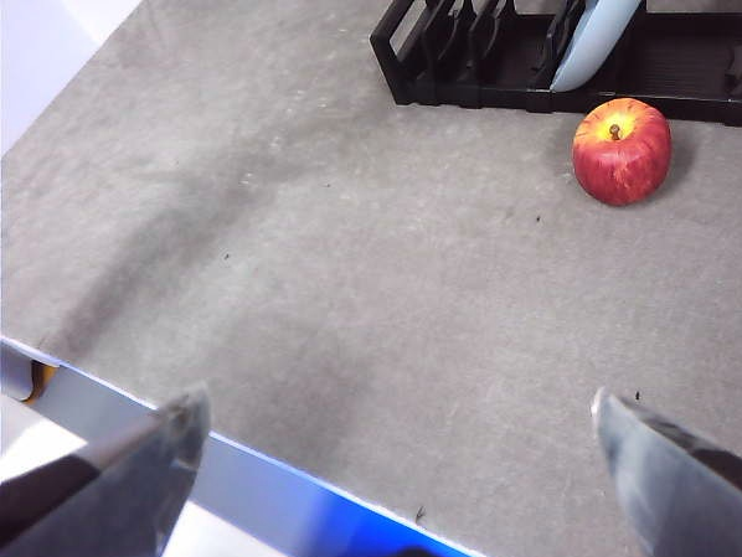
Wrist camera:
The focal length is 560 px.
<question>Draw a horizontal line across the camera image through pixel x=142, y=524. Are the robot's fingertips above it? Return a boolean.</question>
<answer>true</answer>
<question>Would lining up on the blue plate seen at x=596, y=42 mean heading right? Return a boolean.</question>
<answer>true</answer>
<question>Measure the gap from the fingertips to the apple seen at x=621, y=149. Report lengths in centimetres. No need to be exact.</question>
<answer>32 centimetres</answer>
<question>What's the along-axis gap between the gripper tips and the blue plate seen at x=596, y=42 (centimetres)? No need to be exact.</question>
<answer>32 centimetres</answer>
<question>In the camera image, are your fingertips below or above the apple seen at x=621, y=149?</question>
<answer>below</answer>
